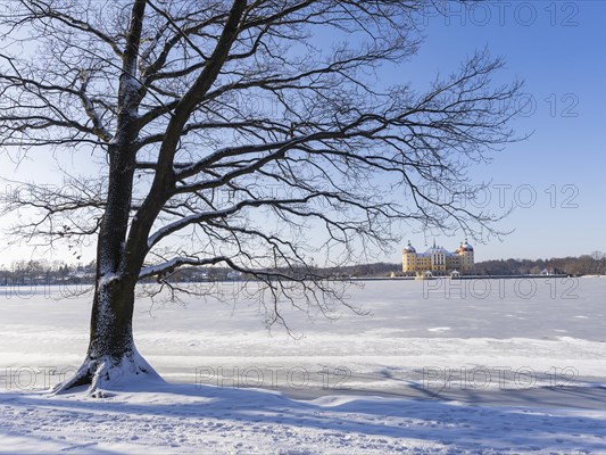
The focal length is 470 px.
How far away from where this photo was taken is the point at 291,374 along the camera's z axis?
10.4 meters

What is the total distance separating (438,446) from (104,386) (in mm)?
5275

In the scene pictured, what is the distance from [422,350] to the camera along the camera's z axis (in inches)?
521

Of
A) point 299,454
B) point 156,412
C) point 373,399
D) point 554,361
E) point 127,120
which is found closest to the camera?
point 299,454

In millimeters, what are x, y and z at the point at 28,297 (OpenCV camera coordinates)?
(-29822, 7615, 51535)

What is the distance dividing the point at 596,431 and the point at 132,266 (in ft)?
23.0

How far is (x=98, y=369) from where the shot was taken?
761 centimetres

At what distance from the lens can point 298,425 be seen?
5.14 metres

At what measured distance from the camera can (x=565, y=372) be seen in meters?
10.3

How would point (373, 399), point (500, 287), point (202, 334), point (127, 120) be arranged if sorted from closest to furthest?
point (373, 399), point (127, 120), point (202, 334), point (500, 287)

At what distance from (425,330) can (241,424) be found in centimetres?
1326

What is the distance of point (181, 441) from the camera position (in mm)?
4537

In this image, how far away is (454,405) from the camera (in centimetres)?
646

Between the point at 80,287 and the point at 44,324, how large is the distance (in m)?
13.4

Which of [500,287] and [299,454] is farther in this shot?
[500,287]

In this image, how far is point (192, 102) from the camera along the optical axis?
7492 millimetres

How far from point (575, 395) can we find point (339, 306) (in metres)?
21.1

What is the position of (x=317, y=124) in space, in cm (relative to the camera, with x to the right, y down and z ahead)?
(28, -196, 896)

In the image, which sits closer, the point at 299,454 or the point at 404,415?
the point at 299,454

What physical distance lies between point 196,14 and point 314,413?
285 inches

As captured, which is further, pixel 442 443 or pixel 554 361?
pixel 554 361

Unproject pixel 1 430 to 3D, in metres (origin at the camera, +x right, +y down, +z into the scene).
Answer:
(-3.09, 2.08, 4.86)

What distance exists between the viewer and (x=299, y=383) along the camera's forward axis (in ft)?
31.0
